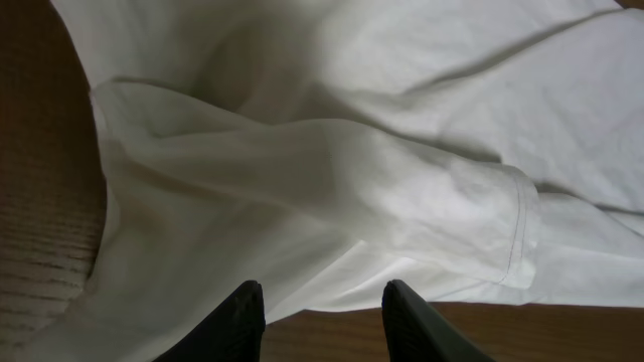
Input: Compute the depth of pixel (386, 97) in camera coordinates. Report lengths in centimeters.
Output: around 19.6 cm
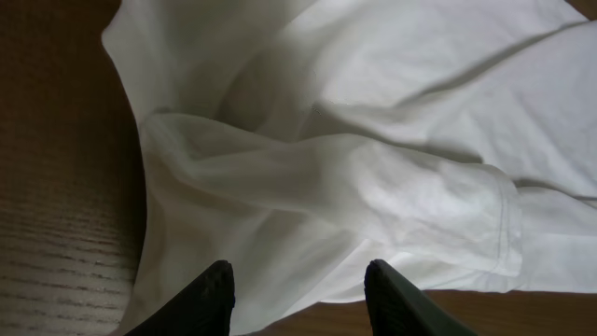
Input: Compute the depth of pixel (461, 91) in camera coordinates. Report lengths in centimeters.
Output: around 22.5 cm
